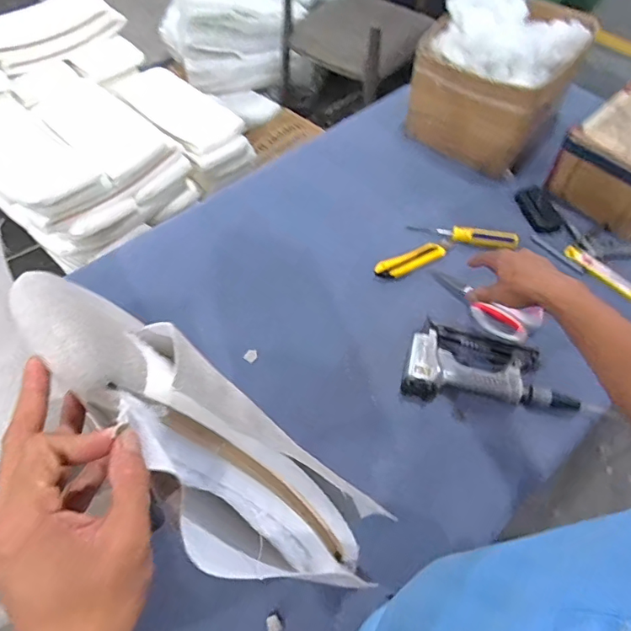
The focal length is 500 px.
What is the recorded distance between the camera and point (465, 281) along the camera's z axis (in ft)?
2.834

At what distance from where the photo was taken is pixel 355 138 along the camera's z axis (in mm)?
1072

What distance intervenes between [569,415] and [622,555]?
1.602 feet

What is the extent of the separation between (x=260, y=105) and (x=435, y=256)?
171.3 centimetres

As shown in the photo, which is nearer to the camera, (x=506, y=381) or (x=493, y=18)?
(x=506, y=381)

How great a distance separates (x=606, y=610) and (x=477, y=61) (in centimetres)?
92.8

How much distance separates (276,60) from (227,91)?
261 millimetres

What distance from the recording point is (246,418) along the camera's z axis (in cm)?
35.3

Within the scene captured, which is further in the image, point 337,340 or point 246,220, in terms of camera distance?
point 246,220

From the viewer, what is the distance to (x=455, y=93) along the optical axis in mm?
943

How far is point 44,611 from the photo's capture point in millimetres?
223

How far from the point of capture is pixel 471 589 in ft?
1.250

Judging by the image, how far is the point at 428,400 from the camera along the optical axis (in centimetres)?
75.6

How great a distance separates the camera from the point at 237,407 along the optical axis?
34.9 centimetres

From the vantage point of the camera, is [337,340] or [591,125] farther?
[591,125]

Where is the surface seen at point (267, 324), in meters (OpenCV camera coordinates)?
(-0.080, 0.015, 0.824)

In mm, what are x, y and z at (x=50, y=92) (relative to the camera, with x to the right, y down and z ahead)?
(-853, -718, 1571)

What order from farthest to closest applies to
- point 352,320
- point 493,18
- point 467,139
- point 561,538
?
point 467,139 → point 493,18 → point 352,320 → point 561,538

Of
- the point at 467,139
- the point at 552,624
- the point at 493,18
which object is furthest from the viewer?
the point at 467,139

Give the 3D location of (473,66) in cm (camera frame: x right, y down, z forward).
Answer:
(29.1, -46.0, 92.5)

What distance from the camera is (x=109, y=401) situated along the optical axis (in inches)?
11.57

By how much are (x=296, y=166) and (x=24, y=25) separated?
131.0cm

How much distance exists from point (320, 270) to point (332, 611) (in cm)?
52.3
